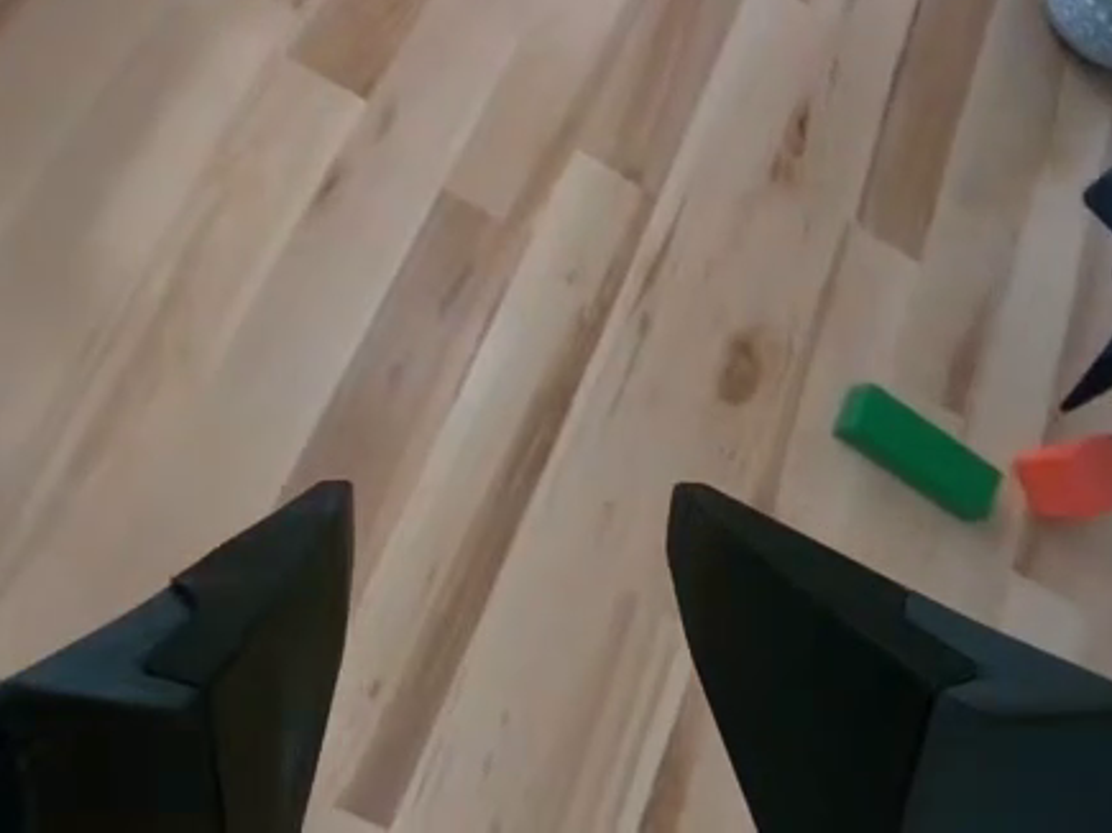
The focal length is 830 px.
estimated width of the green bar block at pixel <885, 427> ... 2.8 centimetres
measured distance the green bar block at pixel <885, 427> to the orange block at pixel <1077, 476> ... 8.9 centimetres
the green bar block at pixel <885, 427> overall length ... 8.2 centimetres
